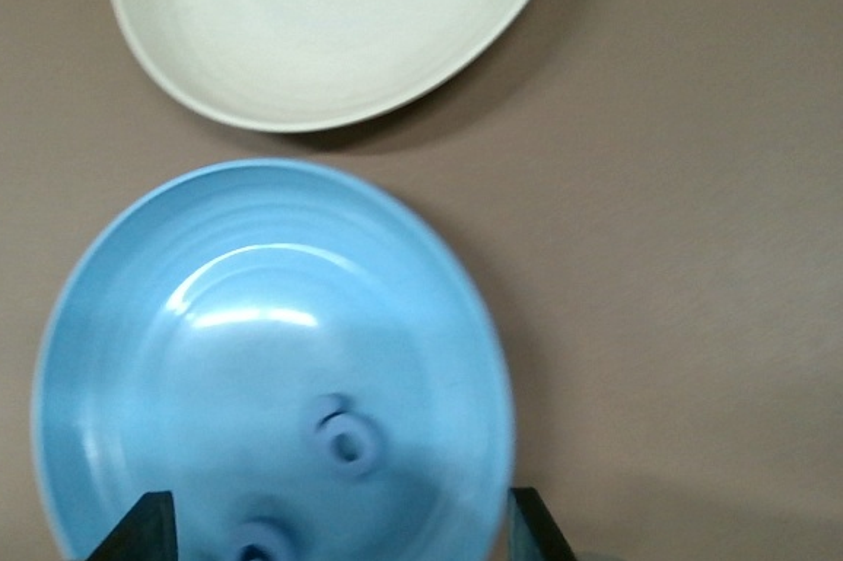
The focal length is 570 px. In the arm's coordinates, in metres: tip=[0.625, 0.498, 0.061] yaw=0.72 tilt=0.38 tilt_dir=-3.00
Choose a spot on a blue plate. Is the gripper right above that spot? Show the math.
Blue plate: pixel (129, 319)
Spot straight below the gripper: (394, 460)
Offset right in the image ≈ -0.112 m
Offset up in the image ≈ 0.056 m
Image right, in the arm's axes = (cos(yaw), sin(yaw)) = (cos(0.72), sin(0.72)) = (0.752, 0.659)
Image up, in the arm's axes = (-sin(yaw), cos(yaw)) = (-0.659, 0.752)
Move = offset right · image right + offset up · image up = -0.112 · (0.752, 0.659) + 0.056 · (-0.659, 0.752) = (-0.121, -0.032) m
Goal = tip + move = (0.625, 0.498) + (-0.121, -0.032) = (0.504, 0.466) m
Length of the move = √((-0.121)² + (-0.032)²) = 0.125 m
Lined up (within 0.02 m)? 0.125 ≥ 0.02, so no
